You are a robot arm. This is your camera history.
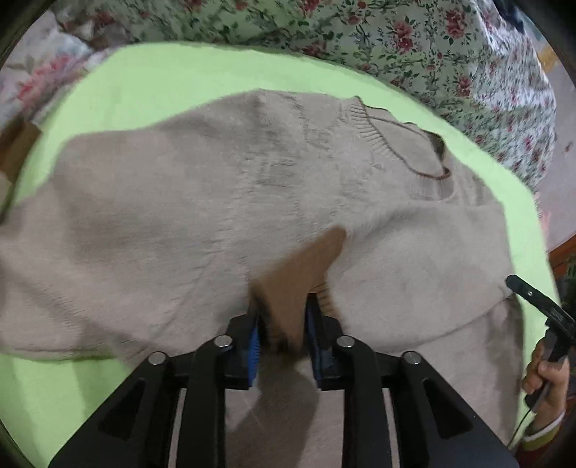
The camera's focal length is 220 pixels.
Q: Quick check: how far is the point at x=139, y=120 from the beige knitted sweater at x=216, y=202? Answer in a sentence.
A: It's about 4.3 in.
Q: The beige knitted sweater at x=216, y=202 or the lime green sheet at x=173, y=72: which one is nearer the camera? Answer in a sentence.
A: The beige knitted sweater is closer.
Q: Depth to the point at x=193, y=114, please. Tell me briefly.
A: 5.5 in or so.
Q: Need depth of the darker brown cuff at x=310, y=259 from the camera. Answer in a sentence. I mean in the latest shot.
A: The darker brown cuff at x=310, y=259 sits about 5.2 in away.
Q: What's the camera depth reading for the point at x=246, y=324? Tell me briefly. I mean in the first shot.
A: Depth: 3.6 in.
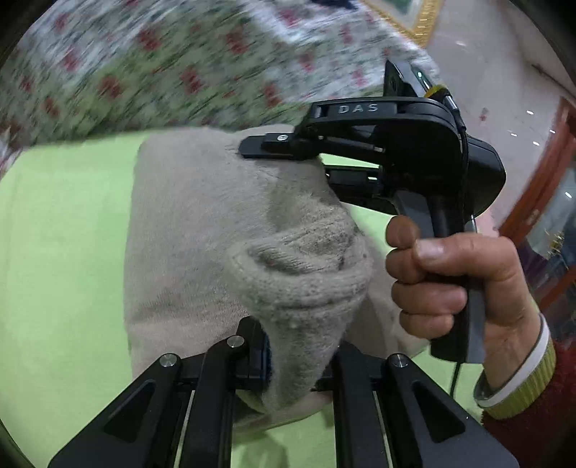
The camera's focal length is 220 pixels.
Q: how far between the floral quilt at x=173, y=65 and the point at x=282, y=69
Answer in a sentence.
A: They're about 7.3 in apart.
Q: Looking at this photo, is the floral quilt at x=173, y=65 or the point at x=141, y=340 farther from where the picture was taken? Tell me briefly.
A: The floral quilt at x=173, y=65.
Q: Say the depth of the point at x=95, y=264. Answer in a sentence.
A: That's 6.4 in.
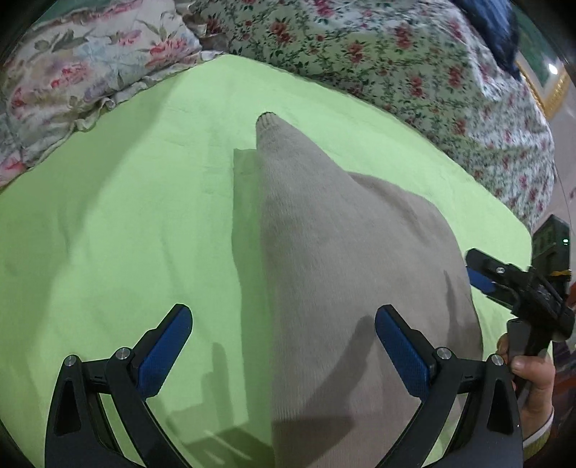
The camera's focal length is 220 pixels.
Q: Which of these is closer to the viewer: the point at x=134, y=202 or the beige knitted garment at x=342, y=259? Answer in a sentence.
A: It looks like the beige knitted garment at x=342, y=259 is nearer.
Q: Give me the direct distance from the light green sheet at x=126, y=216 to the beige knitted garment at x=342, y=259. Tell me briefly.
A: About 7.1 in, straight-line.
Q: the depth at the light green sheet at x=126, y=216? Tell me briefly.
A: Close to 6.4 in.
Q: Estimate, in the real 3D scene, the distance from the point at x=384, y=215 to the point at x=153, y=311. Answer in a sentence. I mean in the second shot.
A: They're about 14.8 in apart.
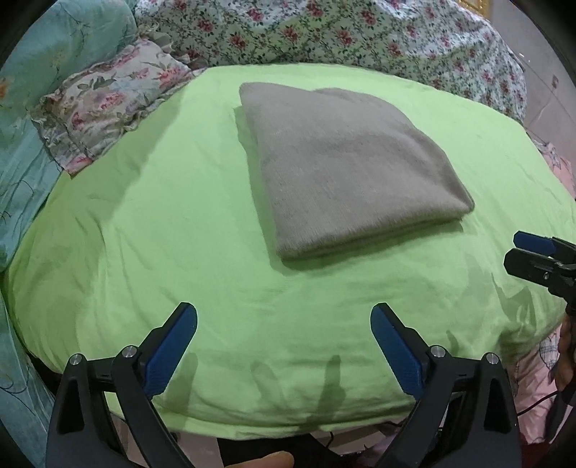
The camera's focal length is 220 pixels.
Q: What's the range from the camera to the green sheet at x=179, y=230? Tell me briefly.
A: About 8.2 in.
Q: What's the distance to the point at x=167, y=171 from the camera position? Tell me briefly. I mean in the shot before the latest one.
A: 7.7 in.
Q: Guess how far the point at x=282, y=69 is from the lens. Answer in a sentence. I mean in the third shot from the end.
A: It's roughly 12.0 in from the lens.
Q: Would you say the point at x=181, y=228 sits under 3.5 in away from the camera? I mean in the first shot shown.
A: No
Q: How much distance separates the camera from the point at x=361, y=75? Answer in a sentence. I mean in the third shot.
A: The depth is 12.9 in.
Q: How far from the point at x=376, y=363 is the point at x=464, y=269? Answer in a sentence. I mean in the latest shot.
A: My estimate is 5.6 in.
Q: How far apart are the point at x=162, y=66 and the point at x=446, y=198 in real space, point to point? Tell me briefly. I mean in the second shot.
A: Around 16.0 in.
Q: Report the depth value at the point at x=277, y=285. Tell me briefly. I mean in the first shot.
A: Depth: 4.5 in.
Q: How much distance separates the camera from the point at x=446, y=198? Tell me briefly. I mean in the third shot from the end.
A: About 3.9 in from the camera.
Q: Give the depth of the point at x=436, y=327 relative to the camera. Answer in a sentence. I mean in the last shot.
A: It's about 5.9 in away.
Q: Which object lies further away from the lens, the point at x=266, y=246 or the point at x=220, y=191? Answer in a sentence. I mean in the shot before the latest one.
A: The point at x=220, y=191 is farther.
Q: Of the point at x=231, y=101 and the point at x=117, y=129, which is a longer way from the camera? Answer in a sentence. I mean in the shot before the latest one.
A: The point at x=231, y=101 is further away.
